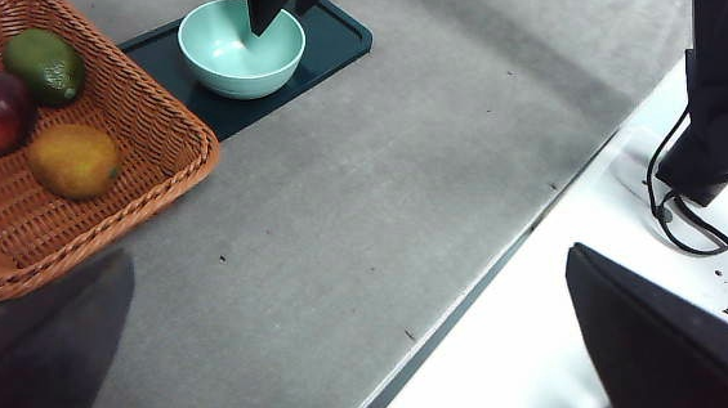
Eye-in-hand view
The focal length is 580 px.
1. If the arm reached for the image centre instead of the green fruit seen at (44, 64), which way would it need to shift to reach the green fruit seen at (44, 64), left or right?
left
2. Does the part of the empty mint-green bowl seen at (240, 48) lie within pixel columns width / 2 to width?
no
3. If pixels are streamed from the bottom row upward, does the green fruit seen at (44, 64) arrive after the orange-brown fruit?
yes
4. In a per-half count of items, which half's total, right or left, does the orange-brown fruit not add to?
right
